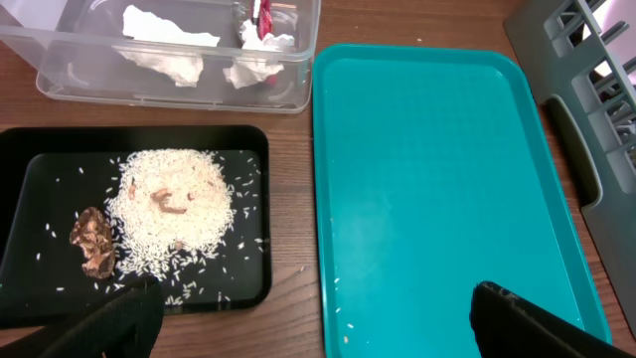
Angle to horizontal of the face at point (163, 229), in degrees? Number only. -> 2
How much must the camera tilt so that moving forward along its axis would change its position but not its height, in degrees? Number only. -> 68
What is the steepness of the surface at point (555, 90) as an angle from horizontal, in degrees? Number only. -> 85
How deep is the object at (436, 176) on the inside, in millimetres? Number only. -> 13
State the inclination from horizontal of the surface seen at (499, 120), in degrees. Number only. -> 0
